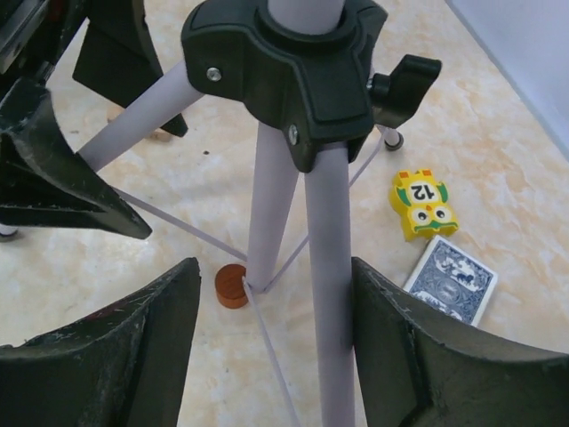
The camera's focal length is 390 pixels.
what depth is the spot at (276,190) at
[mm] 179
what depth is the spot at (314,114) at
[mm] 112
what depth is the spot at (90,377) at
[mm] 61
